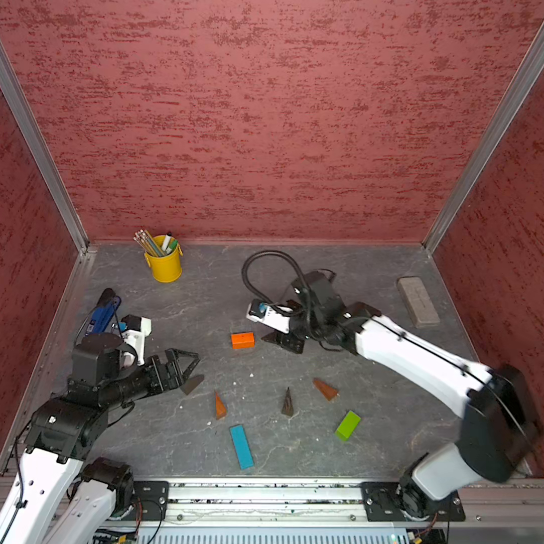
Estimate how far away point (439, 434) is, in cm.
85.2
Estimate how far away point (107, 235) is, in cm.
125.4
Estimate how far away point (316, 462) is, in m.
0.811
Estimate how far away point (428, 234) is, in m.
1.233
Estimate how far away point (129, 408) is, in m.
0.612
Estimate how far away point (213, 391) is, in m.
0.904
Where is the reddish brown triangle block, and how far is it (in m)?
(329, 393), 0.892 m
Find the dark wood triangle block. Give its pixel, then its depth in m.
(288, 409), 0.856 m
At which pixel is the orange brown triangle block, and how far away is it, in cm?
(221, 410), 85.4 cm
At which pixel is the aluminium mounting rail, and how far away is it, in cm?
(512, 504), 77.8 cm
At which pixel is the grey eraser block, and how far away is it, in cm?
(422, 311), 103.0 cm
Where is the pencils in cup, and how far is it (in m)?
(142, 237), 1.004 m
